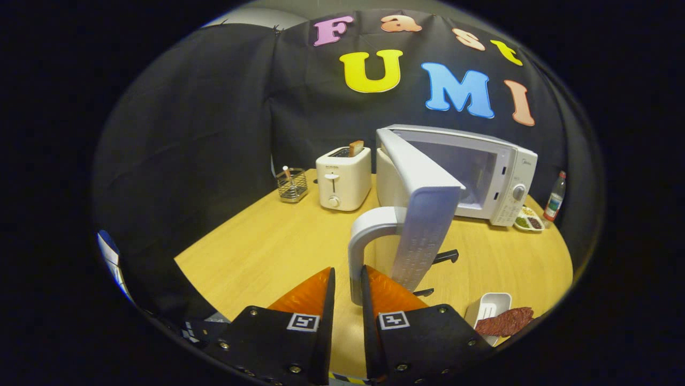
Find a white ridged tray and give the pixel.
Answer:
[489, 306]

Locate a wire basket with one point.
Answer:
[292,185]

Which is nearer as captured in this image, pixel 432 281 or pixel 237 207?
pixel 432 281

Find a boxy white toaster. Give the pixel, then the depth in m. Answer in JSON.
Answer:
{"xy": [343, 178], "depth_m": 0.447}

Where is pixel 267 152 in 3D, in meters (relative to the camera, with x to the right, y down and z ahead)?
(-0.463, -0.315, 0.911)

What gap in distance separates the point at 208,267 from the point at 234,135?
0.71 metres

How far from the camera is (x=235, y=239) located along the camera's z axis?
406 mm

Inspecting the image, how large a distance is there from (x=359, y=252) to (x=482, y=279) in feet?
0.99

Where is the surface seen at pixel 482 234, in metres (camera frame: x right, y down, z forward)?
(0.342, 0.100, 0.338)

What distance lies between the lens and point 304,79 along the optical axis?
27.96 inches

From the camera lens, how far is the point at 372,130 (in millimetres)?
774

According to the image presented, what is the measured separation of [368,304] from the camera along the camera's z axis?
85 millimetres

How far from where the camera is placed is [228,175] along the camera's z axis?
718 millimetres

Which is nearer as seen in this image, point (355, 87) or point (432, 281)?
point (432, 281)

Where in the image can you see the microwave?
(497,171)

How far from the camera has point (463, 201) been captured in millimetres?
411

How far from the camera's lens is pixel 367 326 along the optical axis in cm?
6.4

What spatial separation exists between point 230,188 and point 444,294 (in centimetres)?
95.4

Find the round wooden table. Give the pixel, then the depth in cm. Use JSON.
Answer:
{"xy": [267, 246], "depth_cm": 37.9}

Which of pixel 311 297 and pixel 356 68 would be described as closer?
pixel 311 297

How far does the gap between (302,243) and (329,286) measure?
298 millimetres

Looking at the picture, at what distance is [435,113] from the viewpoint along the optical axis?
2.091ft
